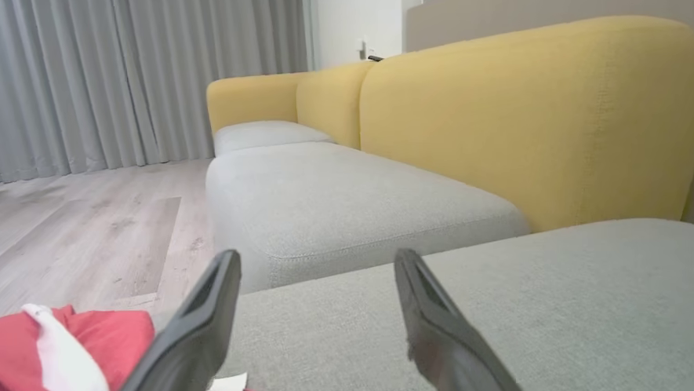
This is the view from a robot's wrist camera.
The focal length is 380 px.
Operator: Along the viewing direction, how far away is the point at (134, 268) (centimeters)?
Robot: ~131.1cm
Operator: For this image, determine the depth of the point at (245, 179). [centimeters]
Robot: ~103.0cm
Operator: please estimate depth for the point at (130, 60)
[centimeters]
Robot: ~316.1cm
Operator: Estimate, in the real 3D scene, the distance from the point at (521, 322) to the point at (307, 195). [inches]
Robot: ~21.9in
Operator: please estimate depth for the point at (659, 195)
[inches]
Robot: ~30.5in
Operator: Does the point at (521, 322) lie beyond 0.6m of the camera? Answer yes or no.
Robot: No
